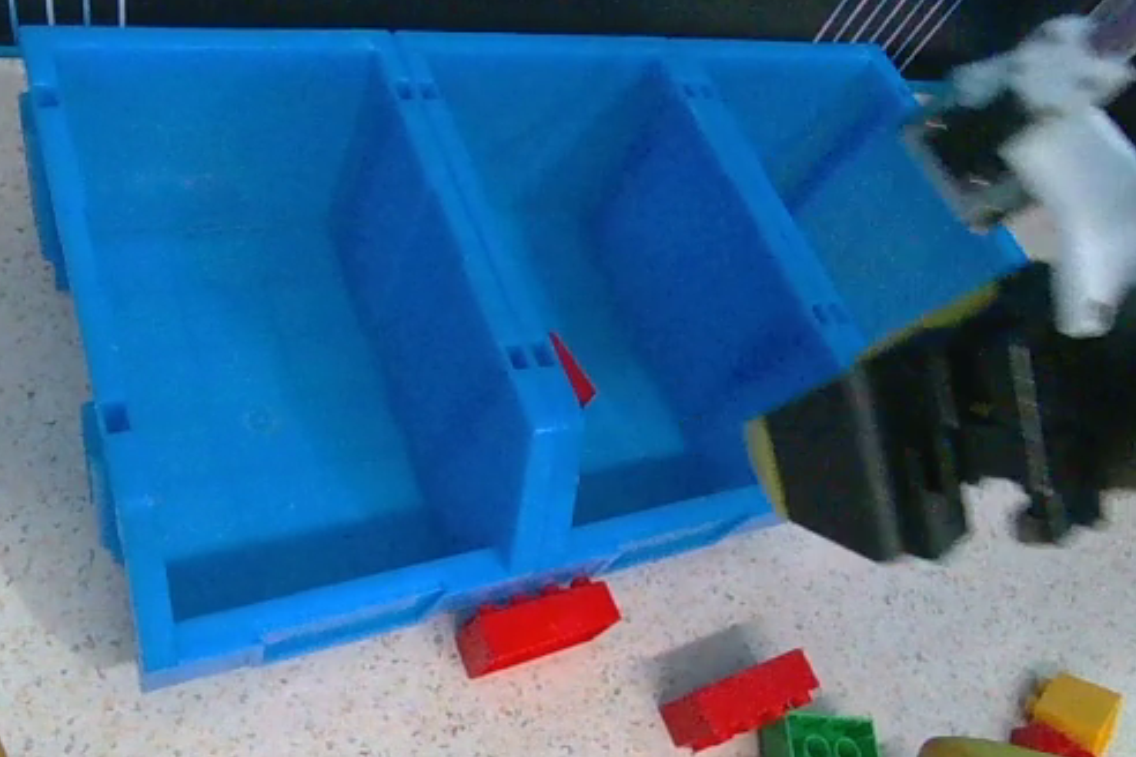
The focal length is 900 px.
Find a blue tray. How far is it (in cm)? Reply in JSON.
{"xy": [322, 238], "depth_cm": 46.9}
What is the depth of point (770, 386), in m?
0.416
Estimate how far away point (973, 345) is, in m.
0.237
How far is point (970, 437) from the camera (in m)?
0.239
